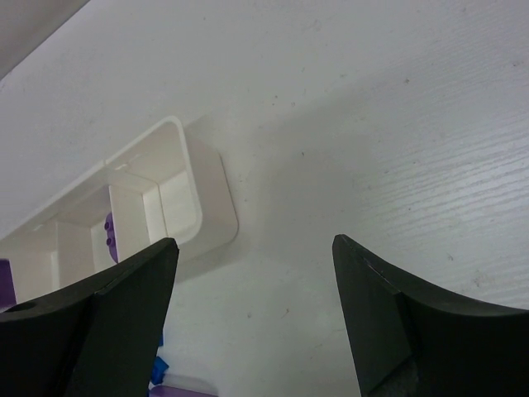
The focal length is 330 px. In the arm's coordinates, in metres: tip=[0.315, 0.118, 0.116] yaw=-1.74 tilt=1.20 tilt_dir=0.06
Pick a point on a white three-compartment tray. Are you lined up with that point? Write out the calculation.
White three-compartment tray: at (162, 186)
Where the gripper would land if lowered straight down: (327, 258)
Error right in the picture: about -0.159 m
Error up in the picture: about 0.078 m
Picture right, in the arm's axes = (cos(yaw), sin(yaw)) = (cos(-1.74), sin(-1.74)) = (-0.168, -0.986)
Picture up, in the arm's axes = (-sin(yaw), cos(yaw)) = (0.986, -0.168)
Move = error right * picture right + error up * picture up = -0.159 * (-0.168, -0.986) + 0.078 * (0.986, -0.168) = (0.104, 0.144) m
Goal = tip + move = (0.315, 0.118) + (0.104, 0.144) = (0.419, 0.262) m
Distance to move = sqrt(0.104^2 + 0.144^2) = 0.178 m
Lined up (within 0.02 m)? 0.178 >= 0.02, so no
